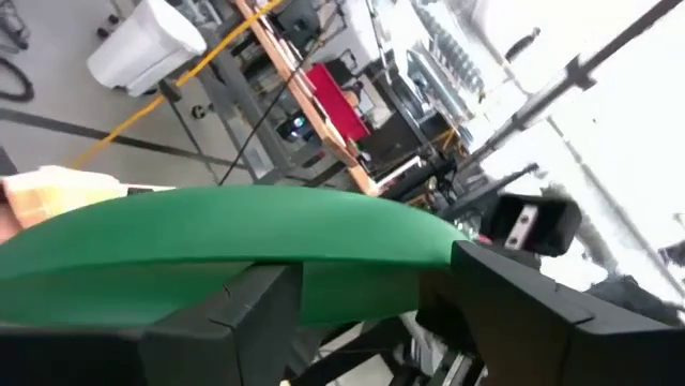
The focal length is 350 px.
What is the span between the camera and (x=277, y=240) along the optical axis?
8.8 cm

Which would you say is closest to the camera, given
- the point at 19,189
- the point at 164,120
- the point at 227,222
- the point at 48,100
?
the point at 227,222

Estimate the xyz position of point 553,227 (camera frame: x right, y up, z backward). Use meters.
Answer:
(0.151, -0.023, -0.249)

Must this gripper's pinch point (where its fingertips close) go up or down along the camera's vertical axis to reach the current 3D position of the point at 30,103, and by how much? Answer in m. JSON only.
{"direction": "up", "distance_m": 0.475}

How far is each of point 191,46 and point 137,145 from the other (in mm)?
769

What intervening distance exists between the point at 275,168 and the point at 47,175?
1.92 m

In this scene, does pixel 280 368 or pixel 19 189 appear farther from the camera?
pixel 19 189

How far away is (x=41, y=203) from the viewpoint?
1.477 ft

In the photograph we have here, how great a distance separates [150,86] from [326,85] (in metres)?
1.32

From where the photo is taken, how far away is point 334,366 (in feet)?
3.86

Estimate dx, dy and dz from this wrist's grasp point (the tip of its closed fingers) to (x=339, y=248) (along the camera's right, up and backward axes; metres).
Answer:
(-0.012, 0.006, 0.019)

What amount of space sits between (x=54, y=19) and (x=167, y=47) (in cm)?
75.2

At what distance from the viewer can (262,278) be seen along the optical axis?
0.08m

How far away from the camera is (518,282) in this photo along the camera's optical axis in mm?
74

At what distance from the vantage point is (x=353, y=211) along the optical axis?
4.01 inches

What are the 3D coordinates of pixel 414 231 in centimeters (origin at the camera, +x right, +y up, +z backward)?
(2.1, -1.1, -10.7)

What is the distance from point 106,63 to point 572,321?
2.89 metres

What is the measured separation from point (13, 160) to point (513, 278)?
200.5 centimetres

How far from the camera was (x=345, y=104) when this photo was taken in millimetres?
2636

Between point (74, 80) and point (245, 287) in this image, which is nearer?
point (245, 287)

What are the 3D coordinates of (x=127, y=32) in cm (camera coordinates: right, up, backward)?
(-139.2, 104.5, -219.6)

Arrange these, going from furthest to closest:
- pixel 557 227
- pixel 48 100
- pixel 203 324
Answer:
1. pixel 48 100
2. pixel 557 227
3. pixel 203 324

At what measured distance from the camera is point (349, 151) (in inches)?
105.58

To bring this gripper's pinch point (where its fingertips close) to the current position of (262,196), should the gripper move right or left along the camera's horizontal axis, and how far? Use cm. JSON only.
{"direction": "left", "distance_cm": 3.4}

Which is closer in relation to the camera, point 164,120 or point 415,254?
point 415,254

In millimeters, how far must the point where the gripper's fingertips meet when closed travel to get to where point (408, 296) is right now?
135

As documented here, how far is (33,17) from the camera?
6.836ft
